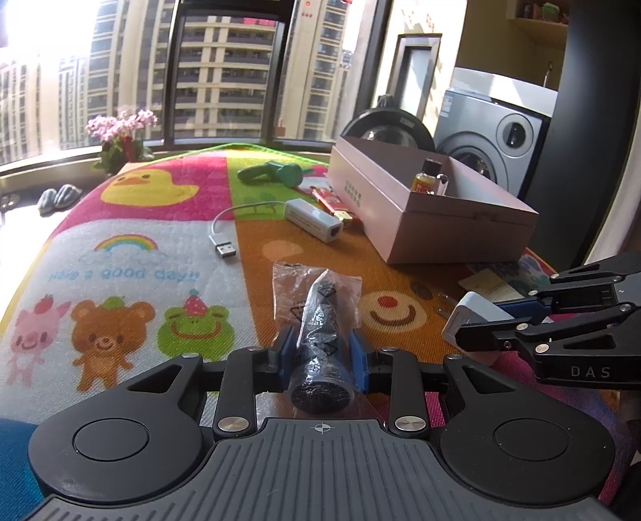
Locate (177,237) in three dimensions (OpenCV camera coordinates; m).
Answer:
(-0.124, -0.024, 0.239)

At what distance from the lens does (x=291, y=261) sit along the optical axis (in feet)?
0.79

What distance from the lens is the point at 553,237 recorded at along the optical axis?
0.88m

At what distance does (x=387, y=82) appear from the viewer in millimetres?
1766

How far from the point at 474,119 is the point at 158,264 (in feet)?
4.64

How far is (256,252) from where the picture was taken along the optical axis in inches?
9.55

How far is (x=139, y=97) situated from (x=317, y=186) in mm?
1884

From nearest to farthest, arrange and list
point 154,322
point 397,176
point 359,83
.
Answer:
point 154,322 < point 397,176 < point 359,83

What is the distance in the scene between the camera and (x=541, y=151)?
0.87 meters

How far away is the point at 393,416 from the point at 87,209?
1.115 ft

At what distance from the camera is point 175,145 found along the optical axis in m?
1.69

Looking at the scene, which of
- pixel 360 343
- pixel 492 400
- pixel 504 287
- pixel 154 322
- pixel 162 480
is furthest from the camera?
pixel 504 287

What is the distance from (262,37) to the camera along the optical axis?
1523mm

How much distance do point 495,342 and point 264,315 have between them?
14.2 centimetres

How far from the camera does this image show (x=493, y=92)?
3.414 ft

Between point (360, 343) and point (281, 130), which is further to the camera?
point (281, 130)

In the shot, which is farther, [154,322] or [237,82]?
[237,82]

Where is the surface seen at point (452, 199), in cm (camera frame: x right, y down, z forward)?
(11.5, -5.7, 23.9)

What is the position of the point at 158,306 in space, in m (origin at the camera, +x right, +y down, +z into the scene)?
(-0.104, 0.027, 0.170)

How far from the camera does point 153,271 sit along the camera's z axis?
19.5cm

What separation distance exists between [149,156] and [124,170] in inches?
52.67

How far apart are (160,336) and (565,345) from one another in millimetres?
212

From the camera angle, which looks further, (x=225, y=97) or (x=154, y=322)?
(x=225, y=97)
